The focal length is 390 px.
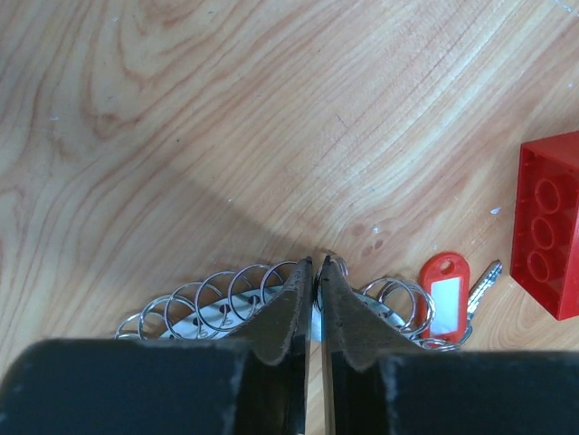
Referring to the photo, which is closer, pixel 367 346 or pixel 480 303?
pixel 367 346

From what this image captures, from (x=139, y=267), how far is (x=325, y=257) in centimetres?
6.9

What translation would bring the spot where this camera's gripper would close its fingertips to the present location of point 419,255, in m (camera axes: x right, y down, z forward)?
(0.044, -0.003, 0.011)

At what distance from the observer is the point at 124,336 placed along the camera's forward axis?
16.2cm

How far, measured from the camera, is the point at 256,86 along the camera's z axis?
0.404 feet

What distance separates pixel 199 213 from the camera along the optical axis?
0.140m

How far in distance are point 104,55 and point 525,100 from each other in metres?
0.139

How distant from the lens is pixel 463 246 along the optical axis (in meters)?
0.161

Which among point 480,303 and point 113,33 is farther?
point 480,303

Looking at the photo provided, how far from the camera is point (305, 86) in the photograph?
125mm

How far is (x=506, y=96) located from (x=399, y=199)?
0.052 metres

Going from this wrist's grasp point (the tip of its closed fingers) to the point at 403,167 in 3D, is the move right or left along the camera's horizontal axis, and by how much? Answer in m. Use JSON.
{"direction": "right", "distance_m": 0.031}

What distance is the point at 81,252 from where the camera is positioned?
0.141 meters

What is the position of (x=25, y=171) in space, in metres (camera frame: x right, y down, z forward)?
(-0.081, -0.014, 0.127)

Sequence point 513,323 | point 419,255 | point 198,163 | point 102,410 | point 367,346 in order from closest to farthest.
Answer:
point 102,410 → point 367,346 → point 198,163 → point 419,255 → point 513,323

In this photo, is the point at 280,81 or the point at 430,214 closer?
the point at 280,81

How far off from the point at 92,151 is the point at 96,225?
2.6cm

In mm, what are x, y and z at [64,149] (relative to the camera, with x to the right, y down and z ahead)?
(-69, -21, 125)

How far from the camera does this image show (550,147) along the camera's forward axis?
0.134 meters

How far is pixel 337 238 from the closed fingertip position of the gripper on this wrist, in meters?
0.014

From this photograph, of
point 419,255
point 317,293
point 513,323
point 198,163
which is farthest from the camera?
point 513,323

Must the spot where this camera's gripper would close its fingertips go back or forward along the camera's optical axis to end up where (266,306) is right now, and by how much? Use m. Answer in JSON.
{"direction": "back", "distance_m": 0.050}

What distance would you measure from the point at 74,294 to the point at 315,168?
9.9cm

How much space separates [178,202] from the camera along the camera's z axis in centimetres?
13.7

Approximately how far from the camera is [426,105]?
0.432 ft

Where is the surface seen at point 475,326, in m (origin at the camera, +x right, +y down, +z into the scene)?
(0.091, 0.053, 0.183)

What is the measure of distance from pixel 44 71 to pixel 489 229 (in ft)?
0.543
